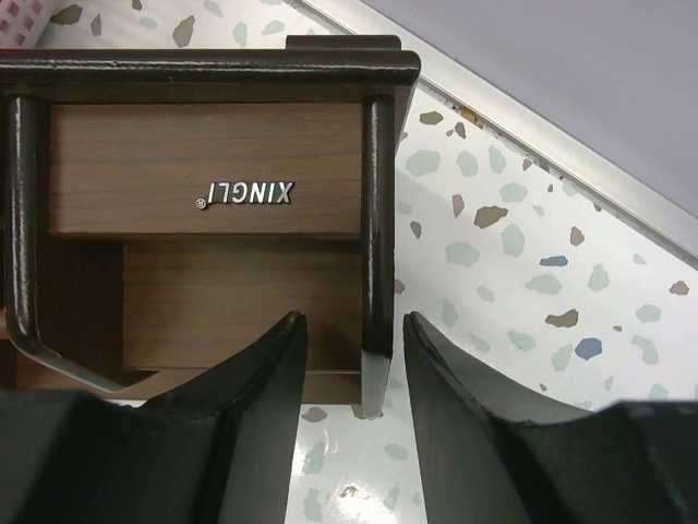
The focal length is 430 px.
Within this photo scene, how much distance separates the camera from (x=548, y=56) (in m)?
0.22

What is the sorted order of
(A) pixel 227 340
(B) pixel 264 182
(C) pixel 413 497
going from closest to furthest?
(B) pixel 264 182
(A) pixel 227 340
(C) pixel 413 497

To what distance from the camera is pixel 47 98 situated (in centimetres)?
12.3

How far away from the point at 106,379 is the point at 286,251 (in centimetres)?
8.0

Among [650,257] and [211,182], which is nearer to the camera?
[211,182]

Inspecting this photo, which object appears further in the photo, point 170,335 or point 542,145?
point 542,145

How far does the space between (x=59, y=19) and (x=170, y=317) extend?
228mm

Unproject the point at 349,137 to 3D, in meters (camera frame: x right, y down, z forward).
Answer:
(-0.002, -0.038, 0.124)

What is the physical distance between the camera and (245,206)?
0.12m

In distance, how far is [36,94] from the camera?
121mm

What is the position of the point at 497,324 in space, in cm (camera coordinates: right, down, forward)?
(8.2, 3.3, 25.0)

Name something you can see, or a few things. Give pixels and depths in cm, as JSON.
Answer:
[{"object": "organizer", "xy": [207, 164], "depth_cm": 12.4}]

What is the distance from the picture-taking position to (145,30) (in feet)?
0.86

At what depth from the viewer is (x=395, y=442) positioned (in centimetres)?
24.7

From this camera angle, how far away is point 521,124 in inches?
10.11

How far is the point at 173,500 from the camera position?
5.1 cm

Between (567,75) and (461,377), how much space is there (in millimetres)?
207

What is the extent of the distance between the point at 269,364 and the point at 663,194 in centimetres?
26.5
